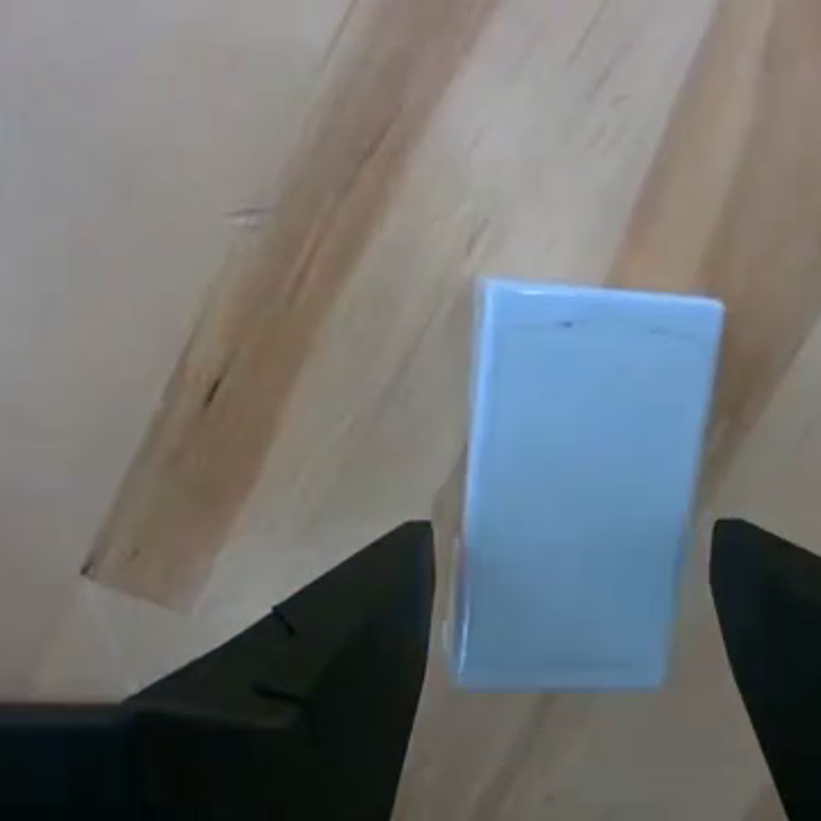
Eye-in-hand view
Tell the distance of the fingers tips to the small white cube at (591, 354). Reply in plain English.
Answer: The small white cube at (591, 354) sits 2.9cm from the gripper's fingertips.
